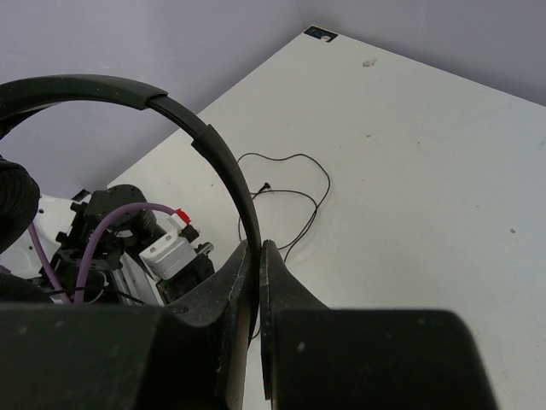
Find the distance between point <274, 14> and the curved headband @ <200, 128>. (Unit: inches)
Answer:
about 35.5 inches
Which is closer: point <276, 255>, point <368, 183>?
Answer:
point <276, 255>
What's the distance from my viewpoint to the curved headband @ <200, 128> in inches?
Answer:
about 4.4 inches
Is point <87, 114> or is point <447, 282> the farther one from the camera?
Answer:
point <87, 114>
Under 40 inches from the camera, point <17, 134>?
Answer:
yes
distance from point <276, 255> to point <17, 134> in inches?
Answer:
about 32.4 inches
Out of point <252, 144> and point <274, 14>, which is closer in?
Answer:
point <252, 144>
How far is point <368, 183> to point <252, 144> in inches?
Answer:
about 11.0 inches
